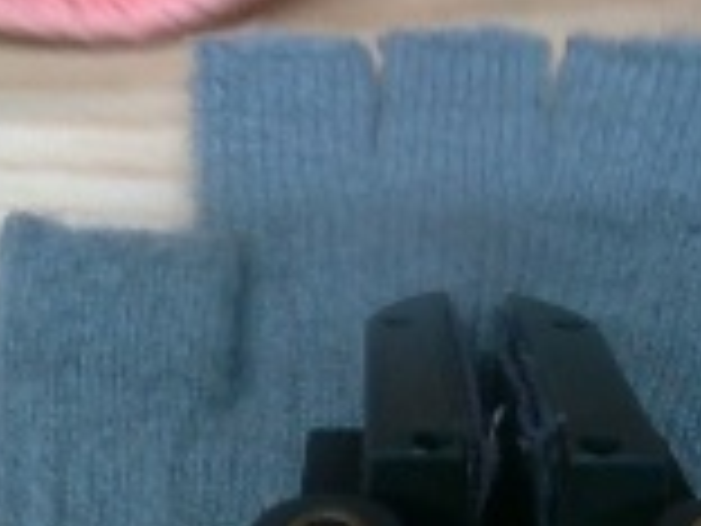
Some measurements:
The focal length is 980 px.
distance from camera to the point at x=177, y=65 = 16.3 centimetres.
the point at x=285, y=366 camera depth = 11.3 centimetres.
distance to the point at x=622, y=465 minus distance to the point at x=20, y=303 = -5.8 centimetres.
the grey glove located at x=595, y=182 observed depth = 12.2 centimetres.
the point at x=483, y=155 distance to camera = 12.7 centimetres.
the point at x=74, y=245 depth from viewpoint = 13.3 centimetres.
